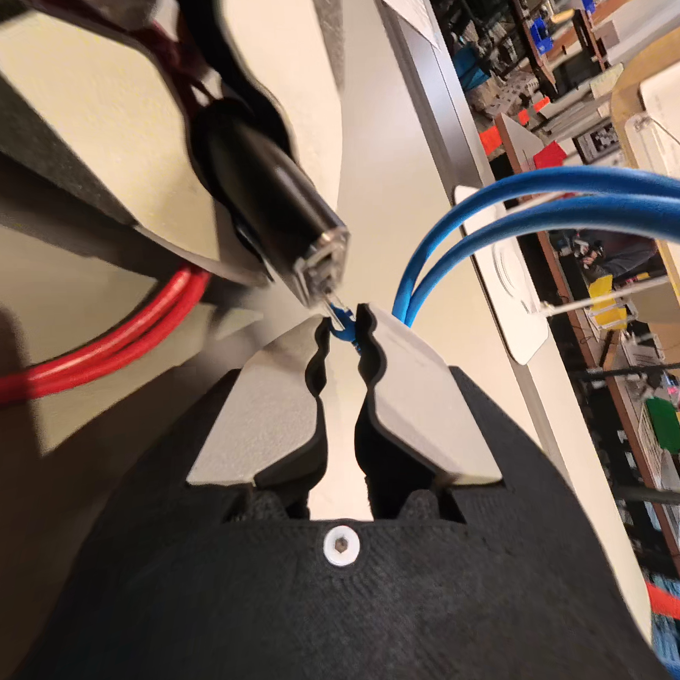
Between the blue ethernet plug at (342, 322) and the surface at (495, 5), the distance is 157.6 inches.
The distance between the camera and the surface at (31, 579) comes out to 3.7 inches.
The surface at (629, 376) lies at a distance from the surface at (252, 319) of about 76.3 inches.
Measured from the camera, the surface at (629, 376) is 56.5 inches away.
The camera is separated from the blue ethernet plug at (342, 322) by 5.3 inches.
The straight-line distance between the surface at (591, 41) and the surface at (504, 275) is 222.8 inches.
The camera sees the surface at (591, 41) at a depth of 141.8 inches.
